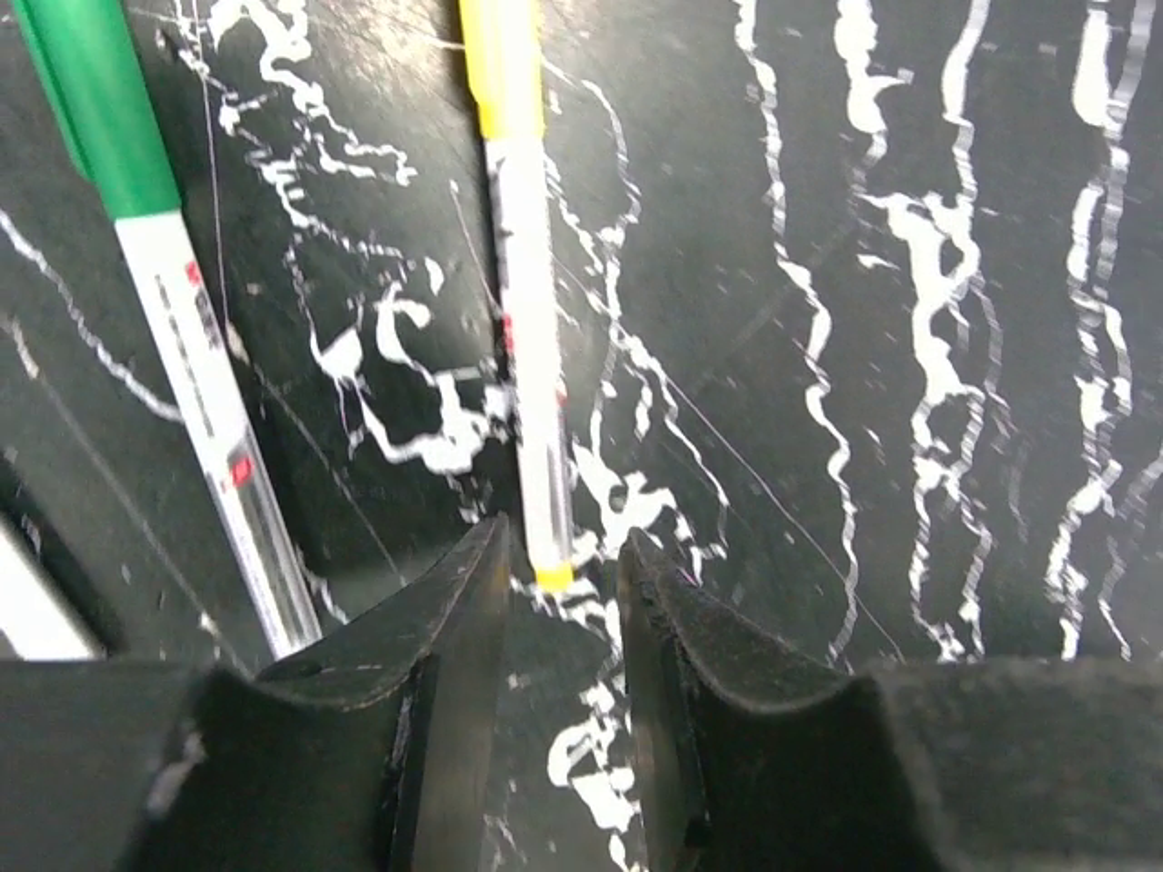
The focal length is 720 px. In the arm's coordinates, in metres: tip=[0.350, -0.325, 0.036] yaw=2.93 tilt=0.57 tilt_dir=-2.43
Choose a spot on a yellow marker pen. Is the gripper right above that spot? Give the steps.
Yellow marker pen: at (502, 49)
Where the gripper would land: (534, 495)
Offset right in the picture ≈ -0.006 m
Offset up in the picture ≈ 0.090 m
Picture right, in the arm's axes = (cos(yaw), sin(yaw)) = (cos(2.93), sin(2.93)) = (-0.978, 0.210)
Picture up, in the arm's axes = (-sin(yaw), cos(yaw)) = (-0.210, -0.978)
Move = offset right × picture right + offset up × picture up = -0.006 × (-0.978, 0.210) + 0.090 × (-0.210, -0.978) = (-0.013, -0.089) m
Target = tip + move = (0.350, -0.325) + (-0.013, -0.089) = (0.337, -0.414) m
Distance to move = √((-0.013)² + (-0.089)²) = 0.090 m
Lined up (within 0.02 m)? 0.090 ≥ 0.02, so no
